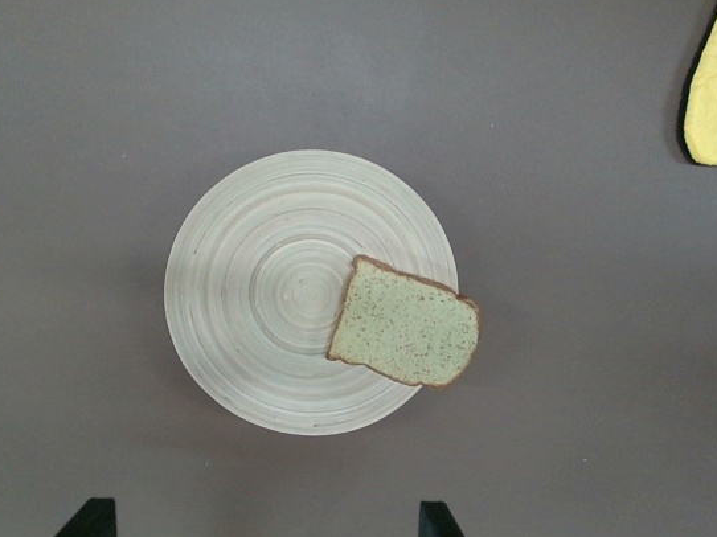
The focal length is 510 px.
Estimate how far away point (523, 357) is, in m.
0.58
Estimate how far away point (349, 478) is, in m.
0.63
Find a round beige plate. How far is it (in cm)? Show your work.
Position in the image: (262, 254)
Endpoints: (253, 422), (358, 158)
Size in pixels = sqrt((358 - 253)^2 + (422 - 158)^2) = 284 px
Physical size: about 30.1 cm
Depth = focal length * physical size / size in pixels = 510 * 30.1 / 284 = 54.1 cm
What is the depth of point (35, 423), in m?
0.60
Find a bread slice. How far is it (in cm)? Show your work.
Position in the image: (406, 327)
Endpoints: (342, 306), (473, 348)
Size in pixels = sqrt((473 - 342)^2 + (348 - 306)^2) = 138 px
Physical size: about 13.8 cm
Depth = focal length * physical size / size in pixels = 510 * 13.8 / 138 = 51.0 cm
